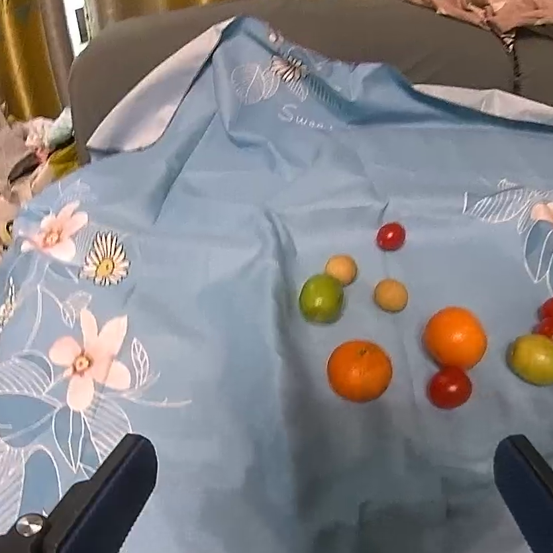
Is the green fruit seen at (323,292) too wide to grasp if the fingers open to 50 mm? No
Given the green fruit seen at (323,292), is the blue cloth seen at (356,537) down or up from it in the picture? Down
Would you say the green fruit seen at (323,292) is farther from the viewer than the blue cloth seen at (356,537), or closer to the viewer? Farther
